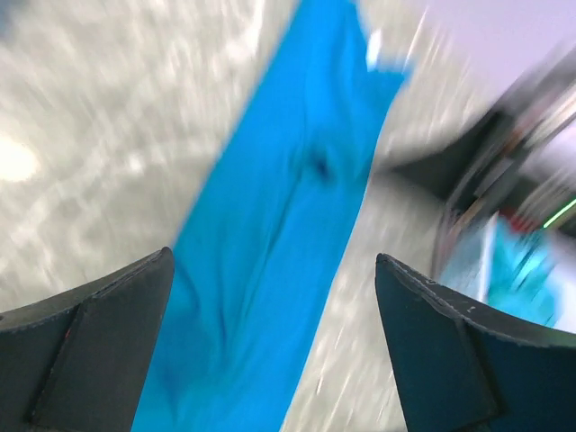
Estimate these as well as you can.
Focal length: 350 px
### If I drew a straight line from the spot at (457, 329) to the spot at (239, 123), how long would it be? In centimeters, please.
34.1 centimeters

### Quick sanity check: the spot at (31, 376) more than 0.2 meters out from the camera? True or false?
false

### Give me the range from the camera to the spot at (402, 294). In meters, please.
0.113 meters

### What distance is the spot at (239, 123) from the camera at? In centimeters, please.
38.1 centimeters

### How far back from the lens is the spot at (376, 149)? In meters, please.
0.526 meters

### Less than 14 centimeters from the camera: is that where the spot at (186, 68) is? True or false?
false

